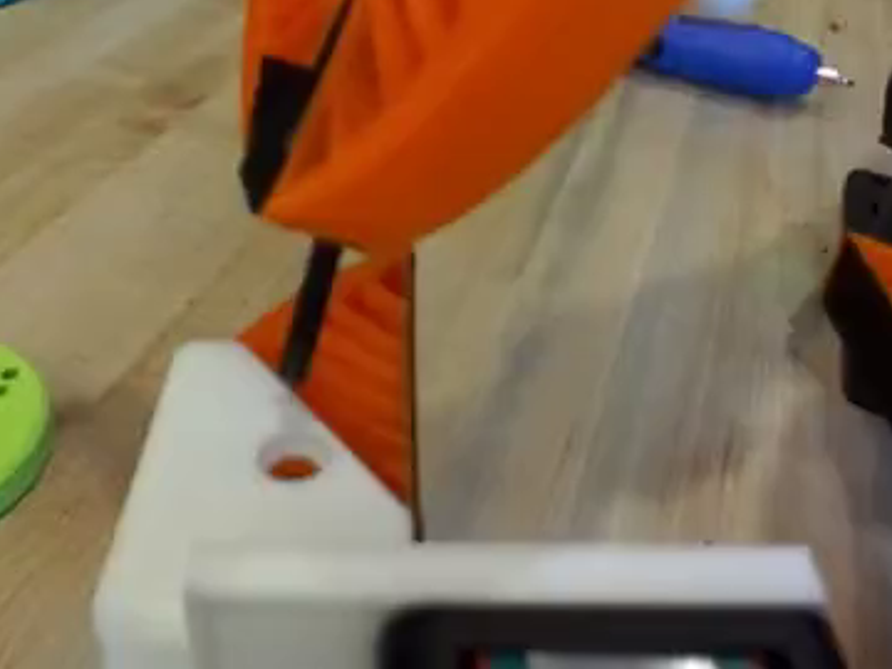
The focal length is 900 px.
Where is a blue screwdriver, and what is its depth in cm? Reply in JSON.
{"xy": [744, 60], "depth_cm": 59.6}
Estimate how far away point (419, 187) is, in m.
0.106
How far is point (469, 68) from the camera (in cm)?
9.6
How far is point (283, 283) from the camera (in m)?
0.430
